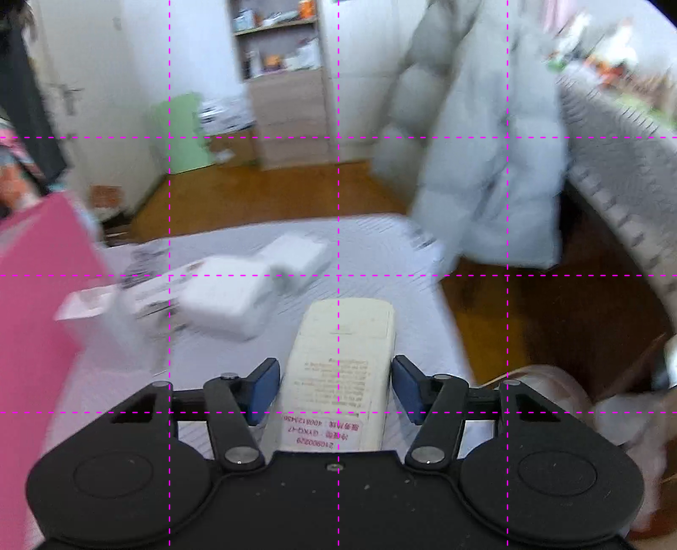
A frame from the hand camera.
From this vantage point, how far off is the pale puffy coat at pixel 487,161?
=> 48.8cm
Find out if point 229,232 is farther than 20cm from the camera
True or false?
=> true
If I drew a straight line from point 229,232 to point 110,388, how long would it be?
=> 18.2cm
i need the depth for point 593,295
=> 52.6cm
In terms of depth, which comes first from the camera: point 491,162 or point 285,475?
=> point 285,475
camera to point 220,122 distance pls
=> 173.0cm
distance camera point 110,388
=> 16.8cm
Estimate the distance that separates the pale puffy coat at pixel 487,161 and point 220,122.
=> 182.4cm
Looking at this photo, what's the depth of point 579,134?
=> 41.9cm
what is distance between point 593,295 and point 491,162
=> 38.1cm
